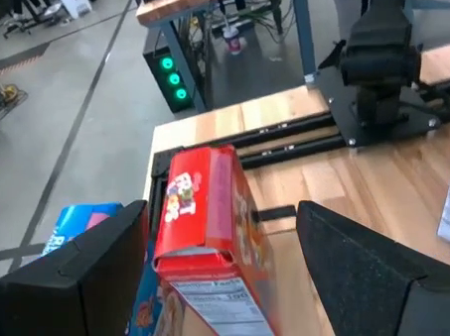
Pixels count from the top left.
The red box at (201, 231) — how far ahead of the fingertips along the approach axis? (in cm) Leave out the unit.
3.0
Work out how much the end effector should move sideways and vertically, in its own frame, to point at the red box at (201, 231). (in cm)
left 0.9, down 2.5
